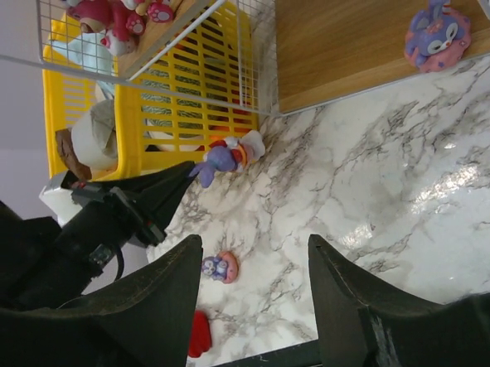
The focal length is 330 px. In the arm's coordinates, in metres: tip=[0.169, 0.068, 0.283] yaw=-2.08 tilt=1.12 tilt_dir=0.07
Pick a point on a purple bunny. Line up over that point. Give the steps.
Purple bunny: pixel (435, 29)
Going straight down, the gripper lands at: (460, 214)
Error right in the image ≈ 0.006 m, after correcting for the viewing angle (in raw pixels, the point is left of the landing spot)
Error up in the image ≈ 0.161 m
Image right, in the arm's axes = (cos(yaw), sin(yaw)) = (cos(-2.08), sin(-2.08)) = (-0.487, -0.873)
Image up, in the arm's axes = (-sin(yaw), cos(yaw)) = (0.873, -0.487)
Move = error right · image right + error up · image up = 0.006 · (-0.487, -0.873) + 0.161 · (0.873, -0.487) = (0.138, -0.084) m
Target = tip + move = (0.169, 0.068) + (0.138, -0.084) = (0.307, -0.016) m
Distance to move = √(0.138² + (-0.084)²) = 0.162 m
Lined up already (within 0.02 m)? 0.162 ≥ 0.02, so no
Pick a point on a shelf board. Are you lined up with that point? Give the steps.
Shelf board: pixel (340, 47)
Going straight down, the gripper lands at: (460, 214)
Error right in the image ≈ -0.130 m
Error up in the image ≈ 0.208 m
Image right, in the arm's axes = (cos(yaw), sin(yaw)) = (cos(-2.08), sin(-2.08)) = (-0.487, -0.873)
Image up, in the arm's axes = (-sin(yaw), cos(yaw)) = (0.873, -0.487)
Move = error right · image right + error up · image up = -0.130 · (-0.487, -0.873) + 0.208 · (0.873, -0.487) = (0.245, 0.012) m
Target = tip + move = (0.169, 0.068) + (0.245, 0.012) = (0.414, 0.080) m
Distance to move = √(0.245² + 0.012²) = 0.245 m
Lined up (within 0.02 m)? 0.245 ≥ 0.02, so no
